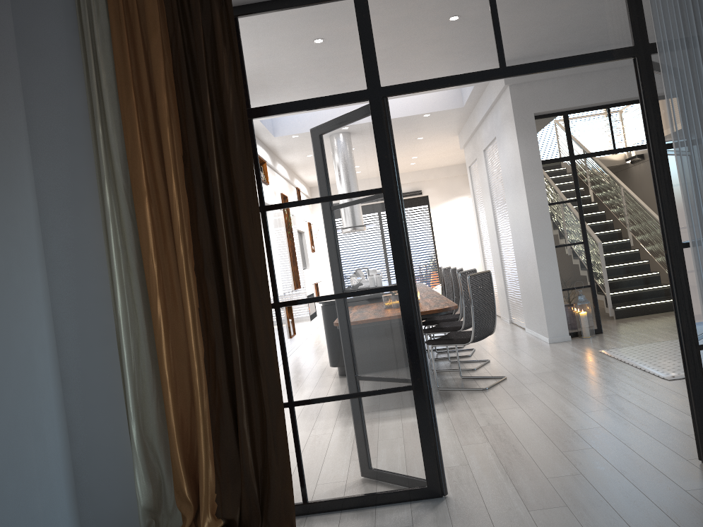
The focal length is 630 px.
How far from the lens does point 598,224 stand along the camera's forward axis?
1044cm

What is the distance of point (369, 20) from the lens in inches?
128

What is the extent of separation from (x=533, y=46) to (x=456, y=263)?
498 inches

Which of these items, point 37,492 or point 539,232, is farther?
point 539,232

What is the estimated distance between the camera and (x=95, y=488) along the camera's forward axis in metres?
3.14

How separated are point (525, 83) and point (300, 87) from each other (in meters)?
4.82

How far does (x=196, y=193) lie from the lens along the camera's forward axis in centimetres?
300

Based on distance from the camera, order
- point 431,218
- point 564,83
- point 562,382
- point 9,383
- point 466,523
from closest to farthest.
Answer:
point 9,383 < point 466,523 < point 562,382 < point 564,83 < point 431,218

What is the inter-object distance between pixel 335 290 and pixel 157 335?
2.99 ft

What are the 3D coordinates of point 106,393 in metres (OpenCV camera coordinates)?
(-1.22, 0.64, 3.13)

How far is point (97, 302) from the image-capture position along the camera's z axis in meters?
3.13

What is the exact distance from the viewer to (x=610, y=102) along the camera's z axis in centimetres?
739

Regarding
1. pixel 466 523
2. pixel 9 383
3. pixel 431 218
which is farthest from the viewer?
pixel 431 218

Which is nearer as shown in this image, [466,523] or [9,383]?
[9,383]

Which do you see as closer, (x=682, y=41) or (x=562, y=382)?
(x=682, y=41)

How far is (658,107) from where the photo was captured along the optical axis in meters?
3.18

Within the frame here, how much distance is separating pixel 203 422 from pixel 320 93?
1.76m

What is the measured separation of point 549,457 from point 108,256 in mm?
2636

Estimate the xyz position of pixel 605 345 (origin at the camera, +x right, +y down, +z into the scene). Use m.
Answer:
(2.72, 0.87, 6.72)

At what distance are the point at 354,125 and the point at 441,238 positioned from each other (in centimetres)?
1264

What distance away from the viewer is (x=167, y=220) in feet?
9.90

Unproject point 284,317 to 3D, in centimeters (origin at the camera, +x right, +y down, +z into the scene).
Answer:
(-35, 28, 330)

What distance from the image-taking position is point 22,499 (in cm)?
272
